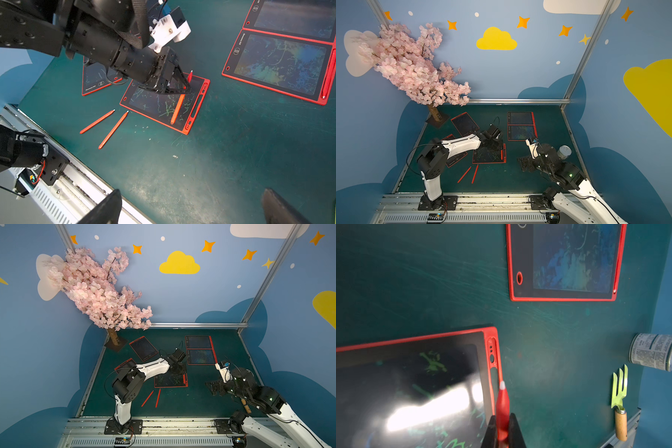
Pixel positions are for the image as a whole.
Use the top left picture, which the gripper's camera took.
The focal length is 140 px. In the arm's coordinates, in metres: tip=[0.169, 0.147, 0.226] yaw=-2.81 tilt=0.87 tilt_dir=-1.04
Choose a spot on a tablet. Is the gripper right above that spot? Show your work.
Tablet: at (196, 112)
Going straight down, the gripper lands at: (215, 187)
Offset right in the image ≈ -0.036 m
Offset up in the image ≈ 0.155 m
Image right, in the arm's axes = (cos(yaw), sin(yaw)) = (cos(-2.81), sin(-2.81)) = (-0.946, -0.326)
Image up, in the arm's axes = (-sin(yaw), cos(yaw)) = (0.326, -0.946)
Move = offset right × image right + offset up × image up = -0.036 × (-0.946, -0.326) + 0.155 × (0.326, -0.946) = (0.085, -0.135) m
Target = tip + move = (0.169, 0.147) + (0.085, -0.135) = (0.254, 0.012) m
Length of the move = √(0.085² + (-0.135)²) = 0.160 m
Lined up (within 0.02 m)? 0.160 ≥ 0.02, so no
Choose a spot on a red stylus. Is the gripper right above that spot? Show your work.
Red stylus: at (177, 108)
Going straight down, the gripper lands at: (215, 187)
Offset right in the image ≈ -0.087 m
Offset up in the image ≈ 0.169 m
Image right, in the arm's axes = (cos(yaw), sin(yaw)) = (cos(-2.81), sin(-2.81)) = (-0.946, -0.326)
Image up, in the arm's axes = (-sin(yaw), cos(yaw)) = (0.326, -0.946)
Move = offset right × image right + offset up × image up = -0.087 × (-0.946, -0.326) + 0.169 × (0.326, -0.946) = (0.137, -0.132) m
Target = tip + move = (0.169, 0.147) + (0.137, -0.132) = (0.306, 0.015) m
Length of the move = √(0.137² + (-0.132)²) = 0.190 m
Lined up (within 0.02 m)? 0.190 ≥ 0.02, so no
